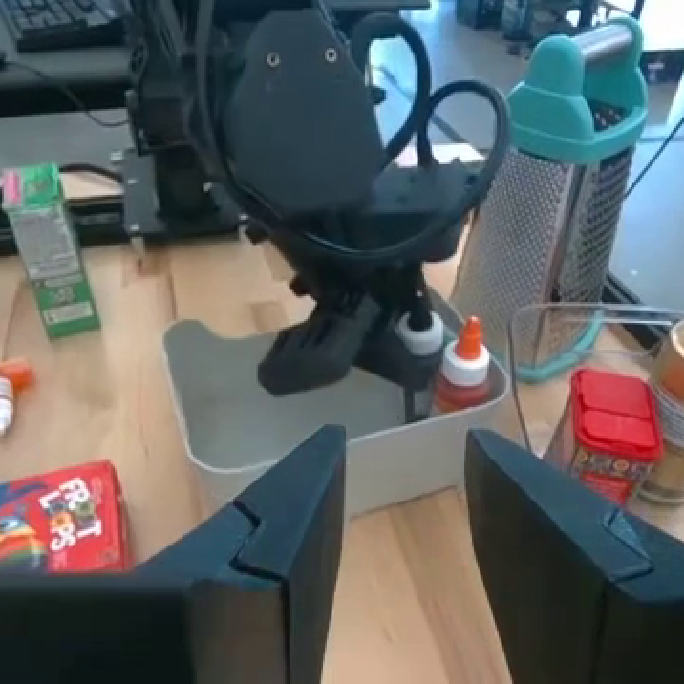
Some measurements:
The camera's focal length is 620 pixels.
(1) Do I correct left or right to get aligned with the orange-capped vial at <14, 369>?
Solution: left
(2) if the hand moves 20cm straight ahead, does it still fall short of the orange-capped vial at <14, 369>
True or false?
Solution: True
